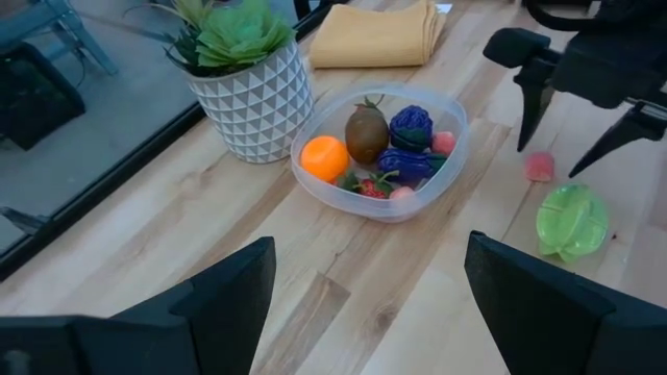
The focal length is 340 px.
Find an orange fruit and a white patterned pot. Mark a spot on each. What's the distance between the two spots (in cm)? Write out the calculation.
Orange fruit: at (325, 157), depth ≈ 34.7 cm
White patterned pot: at (255, 100), depth ≈ 35.9 cm
Gap across the image ≈ 9.7 cm
Depth gap = 35.9 − 34.7 = 1.2 cm
Total distance = √(gap across the image² + depth gap²) = √(9.7² + 1.2²) = 9.8 cm
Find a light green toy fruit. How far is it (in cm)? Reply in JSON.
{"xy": [573, 219], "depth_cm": 26.6}
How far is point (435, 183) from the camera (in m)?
0.314
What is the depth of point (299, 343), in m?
0.287
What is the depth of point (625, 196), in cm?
31.2
